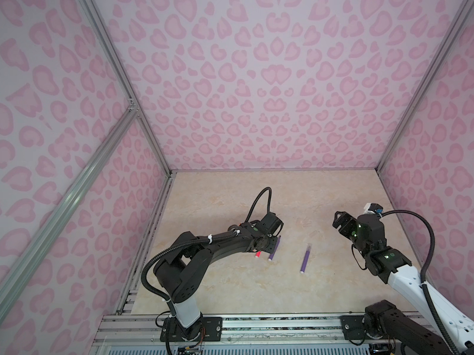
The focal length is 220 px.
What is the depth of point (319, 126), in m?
1.07
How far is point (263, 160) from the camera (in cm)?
122.3
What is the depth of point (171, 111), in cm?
99.4
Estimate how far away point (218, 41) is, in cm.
80.0
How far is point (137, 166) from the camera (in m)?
1.00
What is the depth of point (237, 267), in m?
0.89
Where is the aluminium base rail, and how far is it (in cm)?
(142, 330), 76.4 cm
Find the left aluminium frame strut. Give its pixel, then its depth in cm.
(131, 110), 91.5 cm
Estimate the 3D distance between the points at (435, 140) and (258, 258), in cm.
84.9
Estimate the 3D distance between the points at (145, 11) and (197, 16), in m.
0.17
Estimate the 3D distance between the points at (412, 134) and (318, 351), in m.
0.97
